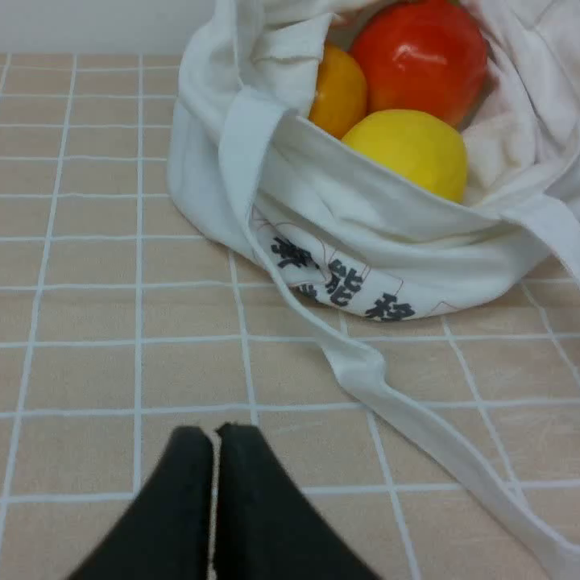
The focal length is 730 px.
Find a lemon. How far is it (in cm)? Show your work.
Position in the image: (404, 139)
Endpoints: (365, 117), (466, 173)
Apparent span = sqrt((466 - 365)**2 + (173 - 117)**2) = 115 px
Actual span ~ 5.4 cm
Depth = focal length * actual span / apparent span = 730 * 5.4 / 115 = 34.3 cm
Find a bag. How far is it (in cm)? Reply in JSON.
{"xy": [394, 254], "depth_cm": 30.1}
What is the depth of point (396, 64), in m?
0.37
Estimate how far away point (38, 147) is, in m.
0.43
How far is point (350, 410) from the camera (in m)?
0.29
